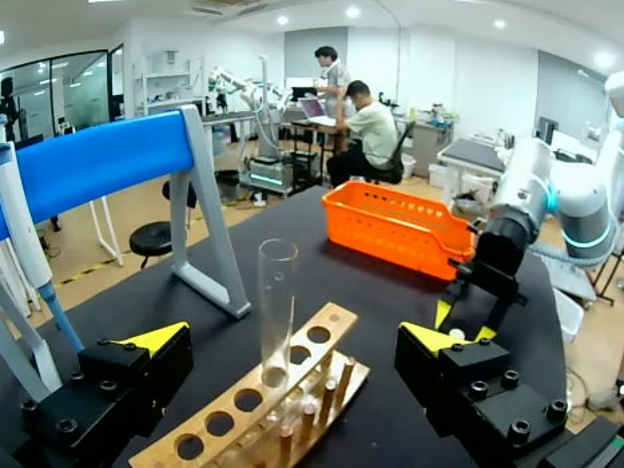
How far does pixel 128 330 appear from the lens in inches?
12.47

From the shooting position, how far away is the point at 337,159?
93.50 inches

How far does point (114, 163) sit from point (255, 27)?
20.247 feet

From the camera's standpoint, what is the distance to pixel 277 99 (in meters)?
3.256

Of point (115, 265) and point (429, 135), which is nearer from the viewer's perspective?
point (115, 265)

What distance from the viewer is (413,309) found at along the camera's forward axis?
0.400 meters

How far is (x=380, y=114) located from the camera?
217.0 cm

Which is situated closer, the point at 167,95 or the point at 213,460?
the point at 213,460

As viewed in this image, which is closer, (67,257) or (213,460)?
(213,460)

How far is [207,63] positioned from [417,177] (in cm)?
417.2

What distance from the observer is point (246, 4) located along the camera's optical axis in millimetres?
3316

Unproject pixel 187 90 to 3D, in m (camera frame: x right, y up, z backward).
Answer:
(-2.156, 2.531, -4.187)

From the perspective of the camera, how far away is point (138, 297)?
14.88 inches

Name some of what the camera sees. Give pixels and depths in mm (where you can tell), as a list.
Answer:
- blue stand (79, 170): 189 mm
- pipette (19, 225)
- wooden rack (253, 417): 170 mm
- clear test tube (275, 297)

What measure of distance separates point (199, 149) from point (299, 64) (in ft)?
20.759

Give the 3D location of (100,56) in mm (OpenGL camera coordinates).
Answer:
(-4062, 3456, -3555)

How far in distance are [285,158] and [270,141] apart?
260 millimetres

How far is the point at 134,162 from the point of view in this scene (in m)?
0.235
